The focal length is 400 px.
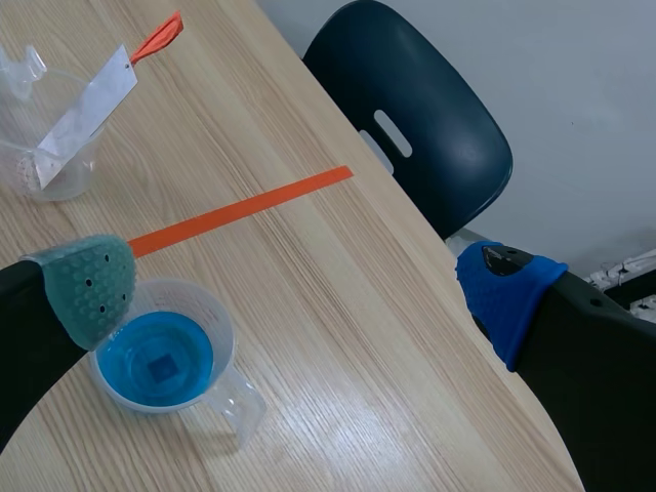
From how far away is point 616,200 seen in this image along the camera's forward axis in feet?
4.50

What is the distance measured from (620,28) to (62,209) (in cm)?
125.2

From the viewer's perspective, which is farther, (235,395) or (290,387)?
(290,387)

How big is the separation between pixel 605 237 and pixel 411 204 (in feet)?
4.34

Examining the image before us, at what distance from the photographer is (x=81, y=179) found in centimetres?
35.5

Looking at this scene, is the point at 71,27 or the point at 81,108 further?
the point at 71,27

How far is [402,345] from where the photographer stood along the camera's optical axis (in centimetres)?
46.0

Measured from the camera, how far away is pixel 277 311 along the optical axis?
415mm

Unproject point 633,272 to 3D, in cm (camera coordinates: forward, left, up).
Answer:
(151.9, -115.1, -10.8)

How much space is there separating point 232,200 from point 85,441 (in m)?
0.26

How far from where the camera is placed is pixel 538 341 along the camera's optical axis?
87mm

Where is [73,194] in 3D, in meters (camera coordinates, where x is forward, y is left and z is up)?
(0.369, 0.243, 0.046)

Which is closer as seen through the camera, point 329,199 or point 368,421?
point 368,421

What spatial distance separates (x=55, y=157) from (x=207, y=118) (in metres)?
0.22

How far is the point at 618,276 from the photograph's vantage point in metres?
1.53

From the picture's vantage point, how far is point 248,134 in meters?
0.52

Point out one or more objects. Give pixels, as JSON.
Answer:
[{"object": "blue-liquid beaker", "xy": [159, 361]}]

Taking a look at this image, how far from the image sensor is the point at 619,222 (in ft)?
4.76
